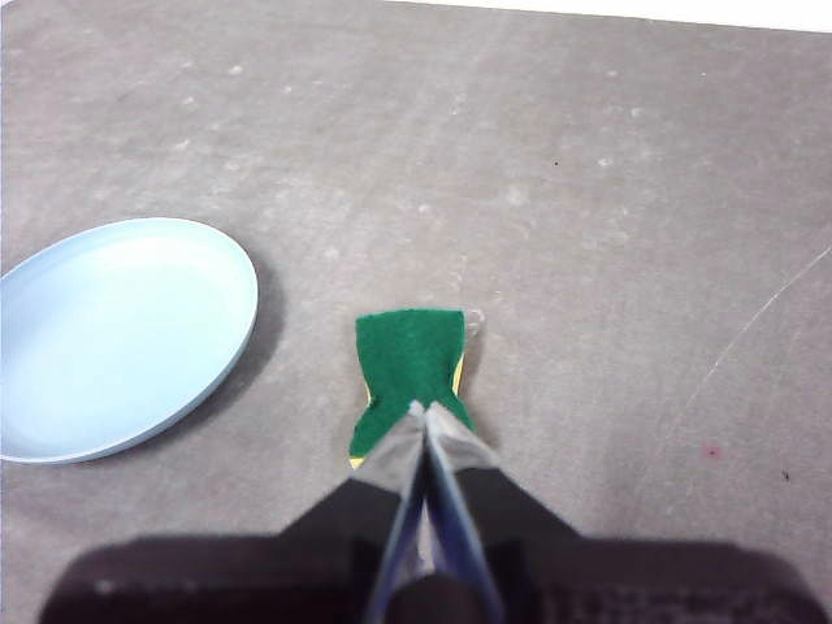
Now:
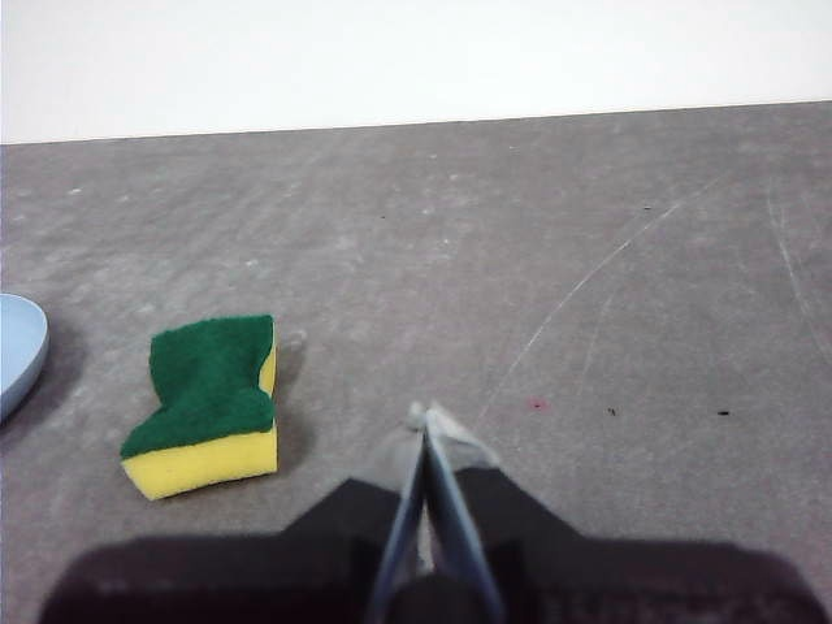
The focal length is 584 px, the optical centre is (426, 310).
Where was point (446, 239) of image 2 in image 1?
[625, 210]
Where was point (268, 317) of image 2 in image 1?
[459, 313]
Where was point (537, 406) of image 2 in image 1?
[713, 453]
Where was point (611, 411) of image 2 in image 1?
[785, 475]
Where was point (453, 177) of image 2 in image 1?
[634, 113]
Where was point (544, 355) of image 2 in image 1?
[723, 391]
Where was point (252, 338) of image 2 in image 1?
[447, 337]
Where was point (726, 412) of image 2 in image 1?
out of view
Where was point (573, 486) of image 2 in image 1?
hidden
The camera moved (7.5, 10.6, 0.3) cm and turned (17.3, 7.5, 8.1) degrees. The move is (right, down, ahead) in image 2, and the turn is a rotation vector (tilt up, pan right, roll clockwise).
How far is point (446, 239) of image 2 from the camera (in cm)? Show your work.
Match in image 1: (625, 210)
Lens distortion: small
Corrected for the turn = (625, 210) rotated by (-17.3, -7.5, -8.1) degrees = (538, 367)
Parallax in y = 367 - 239 = 128 px
Pixels from centre = 367 - 310 = 57 px
Depth = (focal length * move down - pixels from centre * move ahead) / parallax = (584 * 10.6 - 57 * 0.3) / 128 = (6190.4 - 17.1) / 128 = 6173.3 / 128 = 48.2 cm
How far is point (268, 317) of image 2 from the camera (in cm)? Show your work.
Match in image 1: (459, 313)
Lens distortion: small
Corrected for the turn = (459, 313) rotated by (-17.3, -7.5, -8.1) degrees = (395, 495)
Parallax in y = 495 - 317 = 178 px
Pixels from centre = 495 - 310 = 185 px
Depth = (focal length * move down - pixels from centre * move ahead) / parallax = (584 * 10.6 - 185 * 0.3) / 178 = (6190.4 - 55.5) / 178 = 6134.9 / 178 = 34.5 cm
